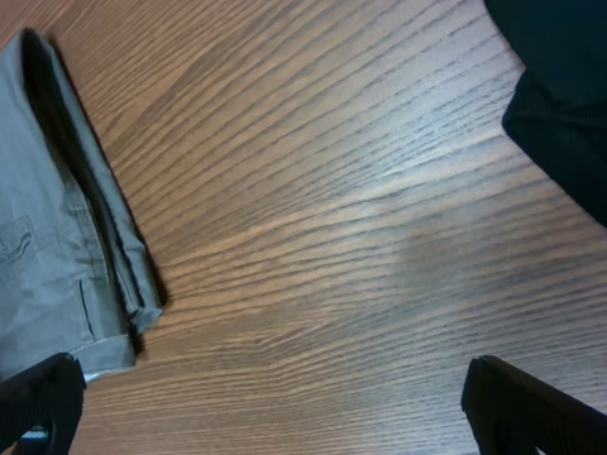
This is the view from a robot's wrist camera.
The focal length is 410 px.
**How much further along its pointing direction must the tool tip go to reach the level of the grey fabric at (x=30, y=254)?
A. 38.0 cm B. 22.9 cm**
B

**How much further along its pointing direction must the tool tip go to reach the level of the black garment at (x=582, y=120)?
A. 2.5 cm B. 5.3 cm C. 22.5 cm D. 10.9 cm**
D

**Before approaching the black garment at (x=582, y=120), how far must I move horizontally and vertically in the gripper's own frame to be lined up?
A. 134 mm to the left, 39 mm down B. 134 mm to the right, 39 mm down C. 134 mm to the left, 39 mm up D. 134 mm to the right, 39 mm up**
D

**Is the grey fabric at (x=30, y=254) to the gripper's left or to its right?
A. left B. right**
A

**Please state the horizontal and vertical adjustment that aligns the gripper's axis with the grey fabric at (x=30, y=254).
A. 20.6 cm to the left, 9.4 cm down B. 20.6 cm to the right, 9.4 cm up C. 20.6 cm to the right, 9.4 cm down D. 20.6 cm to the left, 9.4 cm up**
A

